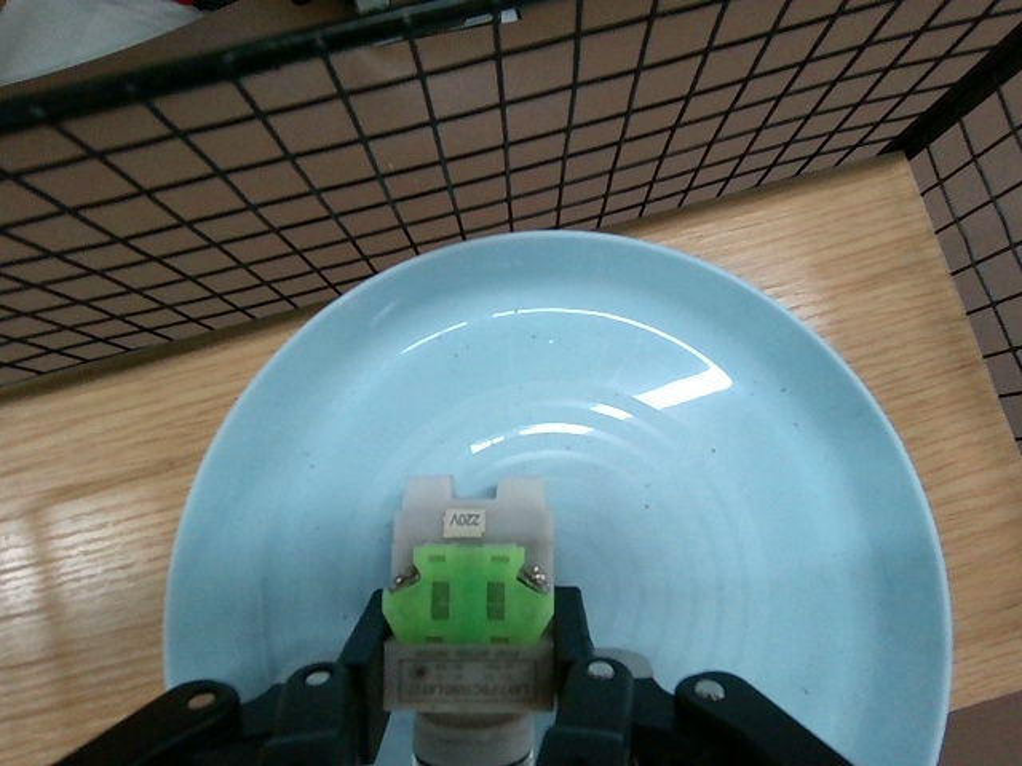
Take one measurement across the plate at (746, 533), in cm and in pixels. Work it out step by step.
True size ~ 17.7 cm
Edges: (213, 442), (931, 522)
Size in the image = sqrt((931 - 213)**2 + (522 - 442)**2) = 722 px
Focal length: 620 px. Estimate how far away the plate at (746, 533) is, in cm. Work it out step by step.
Distance = focal length * true size / size in the image = 620 * 17.7 / 722 = 15.2 cm
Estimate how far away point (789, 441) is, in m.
0.167
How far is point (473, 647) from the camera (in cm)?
13.1
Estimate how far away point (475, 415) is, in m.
0.169
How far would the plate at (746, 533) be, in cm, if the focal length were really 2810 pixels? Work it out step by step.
Distance = focal length * true size / size in the image = 2810 * 17.7 / 722 = 68.9 cm
